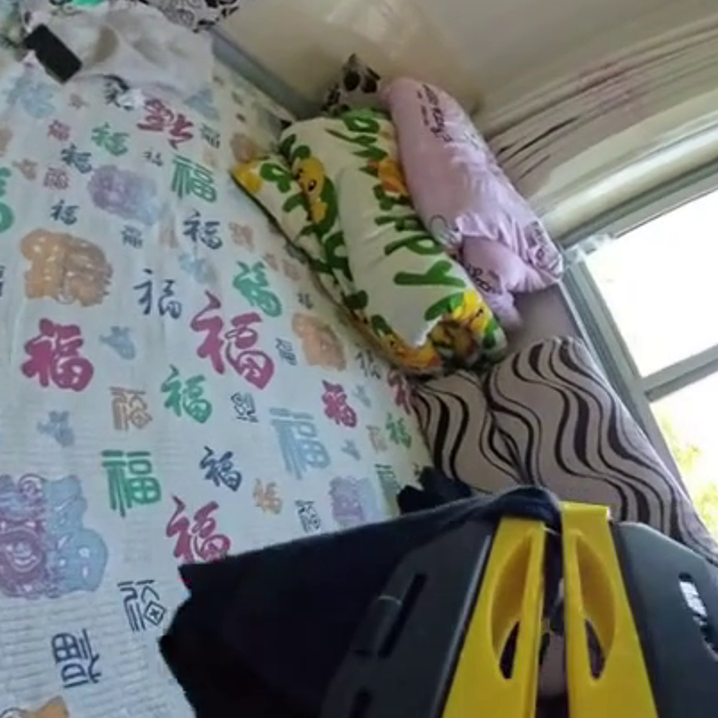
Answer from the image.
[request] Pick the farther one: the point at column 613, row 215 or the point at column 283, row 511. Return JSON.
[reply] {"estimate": "point at column 613, row 215"}
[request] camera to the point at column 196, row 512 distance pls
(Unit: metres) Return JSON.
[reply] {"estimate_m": 0.86}
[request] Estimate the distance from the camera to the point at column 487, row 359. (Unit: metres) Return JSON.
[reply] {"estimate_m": 1.85}
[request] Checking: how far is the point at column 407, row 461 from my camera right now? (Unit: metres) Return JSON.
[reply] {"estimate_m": 1.49}
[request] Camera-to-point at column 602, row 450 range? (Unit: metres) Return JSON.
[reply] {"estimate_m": 1.34}
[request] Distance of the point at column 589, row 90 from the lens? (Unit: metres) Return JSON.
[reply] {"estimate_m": 1.88}
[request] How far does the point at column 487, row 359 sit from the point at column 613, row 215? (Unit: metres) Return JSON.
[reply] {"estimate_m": 0.93}
